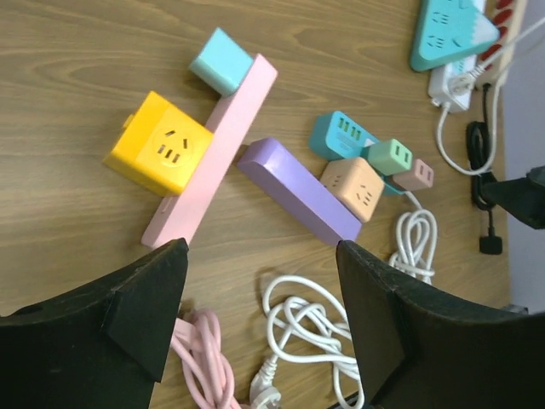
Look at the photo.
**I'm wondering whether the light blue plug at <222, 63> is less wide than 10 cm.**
Yes.

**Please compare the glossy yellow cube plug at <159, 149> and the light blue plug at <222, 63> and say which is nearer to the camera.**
Of the glossy yellow cube plug at <159, 149> and the light blue plug at <222, 63>, the lower depth value goes to the glossy yellow cube plug.

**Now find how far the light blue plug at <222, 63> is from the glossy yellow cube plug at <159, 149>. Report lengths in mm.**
A straight line from the glossy yellow cube plug at <159, 149> to the light blue plug at <222, 63> would be 99 mm long.

